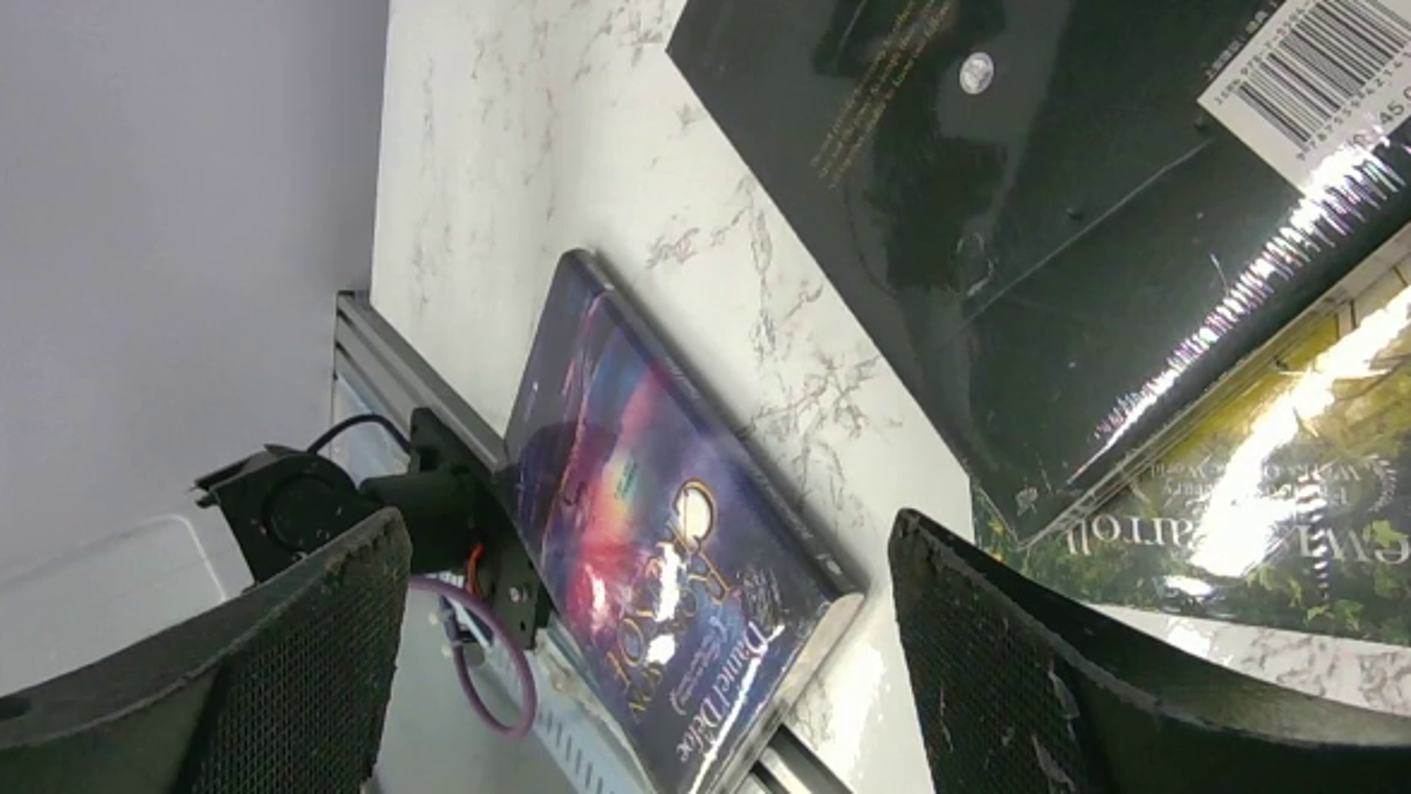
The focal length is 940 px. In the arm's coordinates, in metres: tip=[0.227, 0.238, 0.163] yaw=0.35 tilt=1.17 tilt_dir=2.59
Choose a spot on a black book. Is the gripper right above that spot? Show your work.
Black book: at (1076, 85)
Spot straight below the gripper: (1078, 467)
Gap right in the picture ≈ 0.001 m
Gap up in the picture ≈ 0.087 m
Picture right, in the arm's axes = (cos(yaw), sin(yaw)) = (cos(0.35), sin(0.35)) = (0.939, 0.343)
Picture up, in the arm's axes = (-sin(yaw), cos(yaw)) = (-0.343, 0.939)
Move = gap right × picture right + gap up × picture up = 0.001 × (0.939, 0.343) + 0.087 × (-0.343, 0.939) = (-0.029, 0.082) m
Goal = tip + move = (0.227, 0.238) + (-0.029, 0.082) = (0.198, 0.320) m
Length of the move = √((-0.029)² + 0.082²) = 0.087 m
Lined up (within 0.02 m)? 0.087 ≥ 0.02, so no
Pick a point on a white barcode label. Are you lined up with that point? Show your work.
White barcode label: at (1330, 73)
Spot straight below the gripper: (1078, 467)
Gap right in the picture ≈ 0.050 m
Gap up in the picture ≈ 0.079 m
Picture right, in the arm's axes = (cos(yaw), sin(yaw)) = (cos(0.35), sin(0.35)) = (0.939, 0.343)
Picture up, in the arm's axes = (-sin(yaw), cos(yaw)) = (-0.343, 0.939)
Move = gap right × picture right + gap up × picture up = 0.050 × (0.939, 0.343) + 0.079 × (-0.343, 0.939) = (0.020, 0.091) m
Goal = tip + move = (0.227, 0.238) + (0.020, 0.091) = (0.247, 0.329) m
Length of the move = √(0.020² + 0.091²) = 0.093 m
Lined up (within 0.02 m)? 0.093 ≥ 0.02, so no
